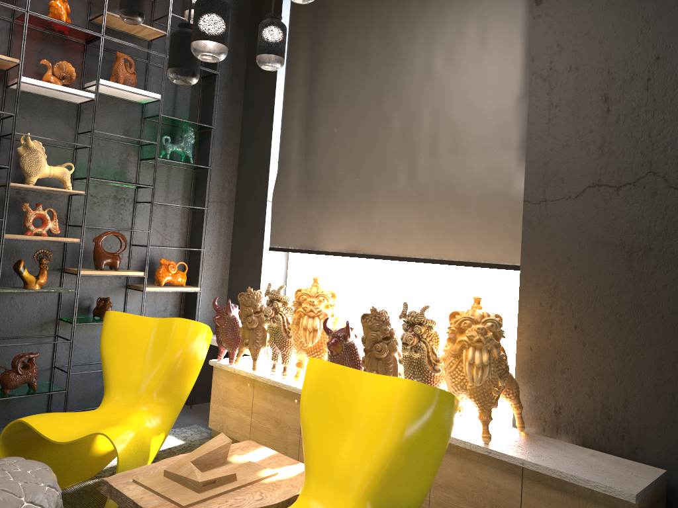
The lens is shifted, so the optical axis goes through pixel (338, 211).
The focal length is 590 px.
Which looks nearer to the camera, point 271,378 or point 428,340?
point 428,340

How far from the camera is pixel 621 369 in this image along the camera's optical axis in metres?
2.61

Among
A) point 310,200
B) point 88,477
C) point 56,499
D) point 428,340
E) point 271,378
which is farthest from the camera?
point 310,200

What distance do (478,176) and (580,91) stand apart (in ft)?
2.59

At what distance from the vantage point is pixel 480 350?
2589 mm

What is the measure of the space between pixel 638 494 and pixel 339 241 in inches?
96.0

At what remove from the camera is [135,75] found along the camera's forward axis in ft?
14.8

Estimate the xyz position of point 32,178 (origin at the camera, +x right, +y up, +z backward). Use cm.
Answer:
(-202, 22, -385)

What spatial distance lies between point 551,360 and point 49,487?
2291 millimetres

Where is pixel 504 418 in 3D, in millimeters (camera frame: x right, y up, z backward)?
(849, -1060, -2998)

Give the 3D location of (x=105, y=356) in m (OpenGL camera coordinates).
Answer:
(-1.35, -0.84, -3.38)

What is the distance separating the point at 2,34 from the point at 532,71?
341cm

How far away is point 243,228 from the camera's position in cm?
495

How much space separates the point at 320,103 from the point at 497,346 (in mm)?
2450

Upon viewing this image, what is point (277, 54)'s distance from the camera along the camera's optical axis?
249 centimetres

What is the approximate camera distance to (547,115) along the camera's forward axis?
297 cm

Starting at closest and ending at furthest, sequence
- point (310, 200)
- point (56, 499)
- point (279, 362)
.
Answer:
1. point (56, 499)
2. point (279, 362)
3. point (310, 200)

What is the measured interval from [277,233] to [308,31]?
1619 millimetres

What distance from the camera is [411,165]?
150 inches

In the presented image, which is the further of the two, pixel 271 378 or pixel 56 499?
pixel 271 378

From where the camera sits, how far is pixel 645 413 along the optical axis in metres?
2.53

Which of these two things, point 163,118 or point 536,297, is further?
point 163,118

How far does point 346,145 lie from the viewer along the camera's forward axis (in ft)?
13.8
